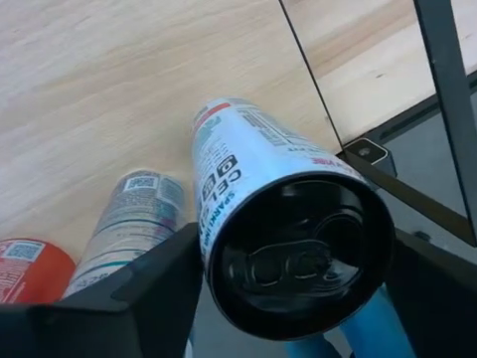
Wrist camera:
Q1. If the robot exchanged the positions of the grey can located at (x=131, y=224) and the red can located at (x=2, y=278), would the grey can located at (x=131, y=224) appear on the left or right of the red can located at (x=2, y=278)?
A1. left

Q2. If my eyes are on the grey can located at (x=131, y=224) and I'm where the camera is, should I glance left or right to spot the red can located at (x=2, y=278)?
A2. left

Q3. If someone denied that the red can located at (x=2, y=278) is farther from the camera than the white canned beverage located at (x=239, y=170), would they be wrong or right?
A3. wrong

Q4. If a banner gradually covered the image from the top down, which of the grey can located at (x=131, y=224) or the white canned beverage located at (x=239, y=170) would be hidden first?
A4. the white canned beverage

